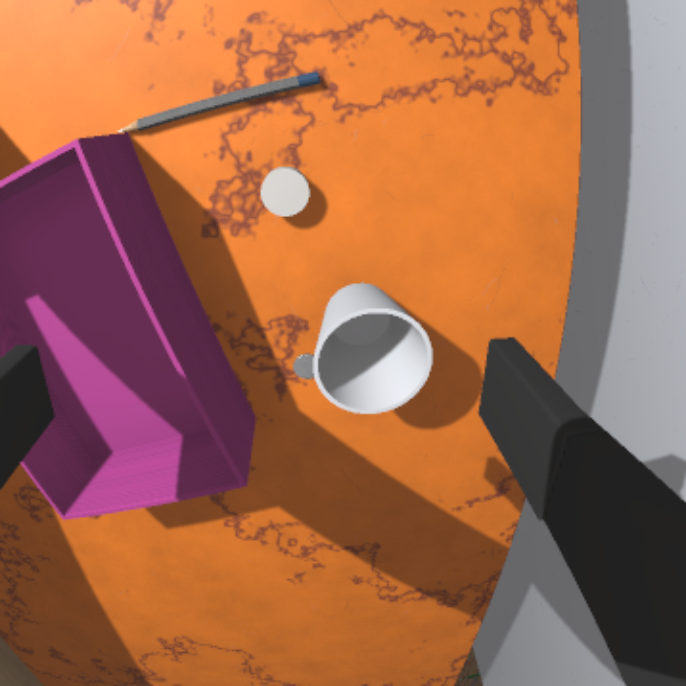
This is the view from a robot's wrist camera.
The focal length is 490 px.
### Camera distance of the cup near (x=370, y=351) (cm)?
36.3 cm

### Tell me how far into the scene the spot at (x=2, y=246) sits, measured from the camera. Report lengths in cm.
31.2 cm

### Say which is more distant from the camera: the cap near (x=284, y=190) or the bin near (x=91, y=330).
The bin

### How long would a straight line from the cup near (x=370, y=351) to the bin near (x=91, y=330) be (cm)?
21.9 cm

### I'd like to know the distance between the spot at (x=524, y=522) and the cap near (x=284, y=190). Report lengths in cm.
108.9 cm

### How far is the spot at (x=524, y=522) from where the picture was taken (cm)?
110.9 cm

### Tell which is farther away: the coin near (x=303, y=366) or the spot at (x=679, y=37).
The spot at (x=679, y=37)

